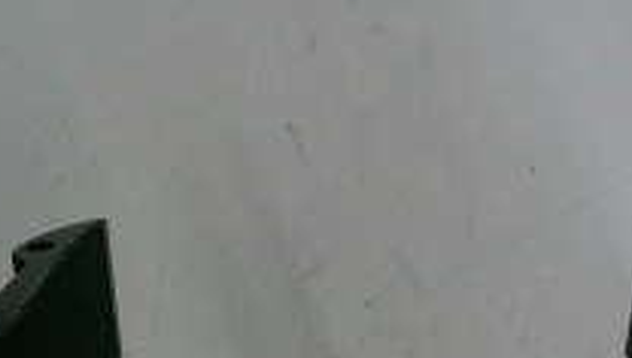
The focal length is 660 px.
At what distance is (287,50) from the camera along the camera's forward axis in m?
0.21

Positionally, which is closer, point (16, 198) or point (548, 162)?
point (16, 198)

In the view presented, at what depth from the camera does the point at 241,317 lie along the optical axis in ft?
0.65

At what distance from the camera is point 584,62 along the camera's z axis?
0.733ft

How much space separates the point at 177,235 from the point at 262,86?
0.174ft

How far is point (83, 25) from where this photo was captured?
0.20 meters

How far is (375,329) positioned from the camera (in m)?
0.20

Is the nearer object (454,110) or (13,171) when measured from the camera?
(13,171)

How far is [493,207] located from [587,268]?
0.122 feet

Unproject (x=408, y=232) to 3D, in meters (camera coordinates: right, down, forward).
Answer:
(0.029, 0.017, 0.208)

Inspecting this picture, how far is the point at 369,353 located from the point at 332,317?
1.6 cm

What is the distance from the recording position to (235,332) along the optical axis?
197 millimetres

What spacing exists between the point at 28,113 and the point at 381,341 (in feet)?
0.42

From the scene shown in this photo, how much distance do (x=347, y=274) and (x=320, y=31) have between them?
0.253ft

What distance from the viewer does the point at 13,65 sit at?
19.8 cm

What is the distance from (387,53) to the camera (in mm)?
214

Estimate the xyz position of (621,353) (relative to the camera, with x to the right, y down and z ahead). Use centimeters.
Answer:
(9.9, 5.7, 21.3)

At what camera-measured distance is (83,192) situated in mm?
196

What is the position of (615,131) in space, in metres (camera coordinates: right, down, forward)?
(0.099, -0.015, 0.222)

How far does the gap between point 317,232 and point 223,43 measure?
0.214 ft
